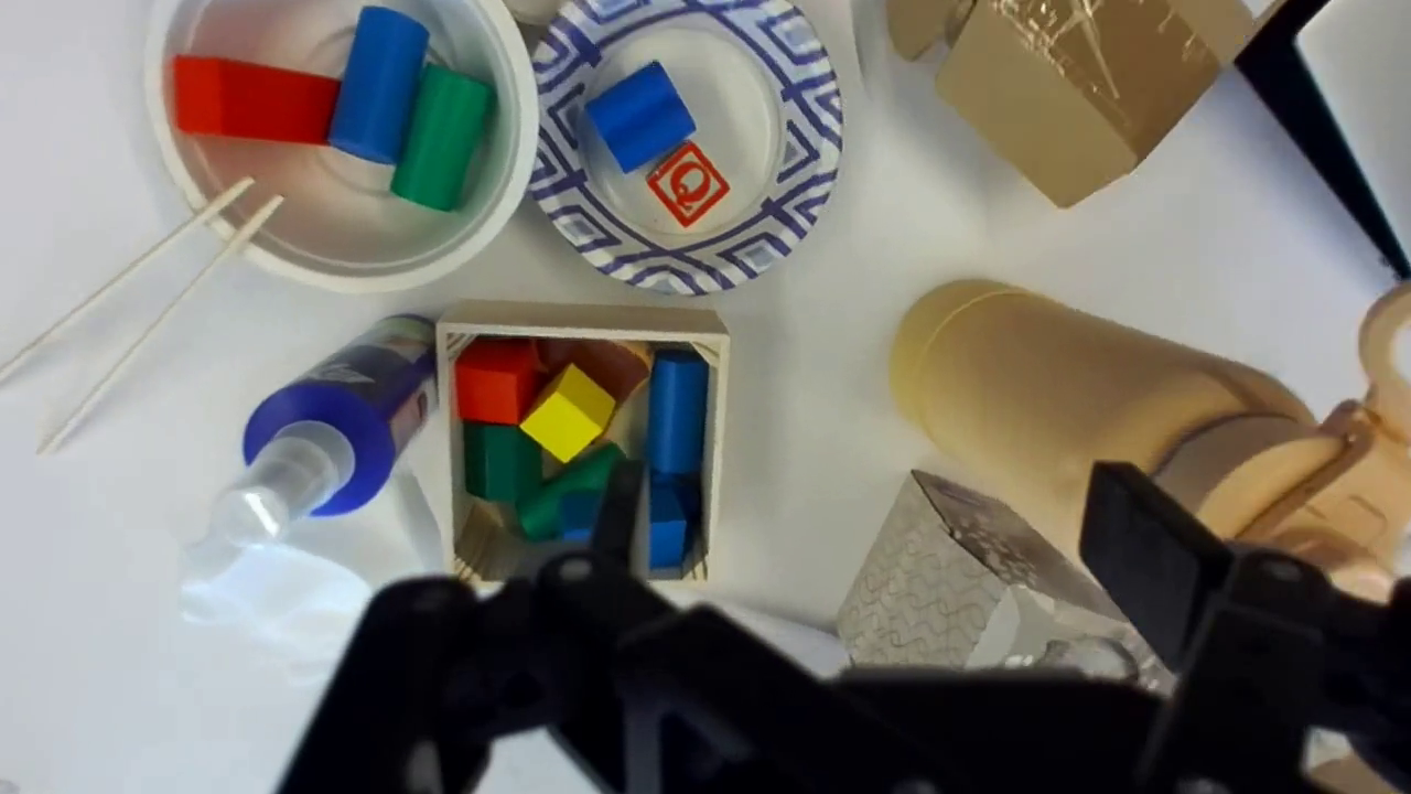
[request] I'm trying to figure out the layout here. Is the small yellow cube seen at column 570, row 415 on the left or the right of the white bowl seen at column 349, row 238 in the photo?
[reply] Right
[request] Toward the small yellow cube seen at column 570, row 415, does the plate seen at column 736, row 47 need to move up or down in the image?
[reply] Down
[request] Is the blue block seen at column 639, row 114 too big across to fit between gripper fingers set to 70 mm? Answer yes or no.
[reply] No
[request] Is the width of the small yellow cube seen at column 570, row 415 over 21 mm? Answer yes or no.
[reply] Yes
[request] Which way along the image's horizontal axis does the white bowl seen at column 349, row 238 need to go to meet the blue block seen at column 639, row 114? Reply with left or right.
[reply] Right
[request] which way does the pale wooden box seen at column 492, row 549 need to move to get to the plate seen at column 736, row 47? left or right?
[reply] Right
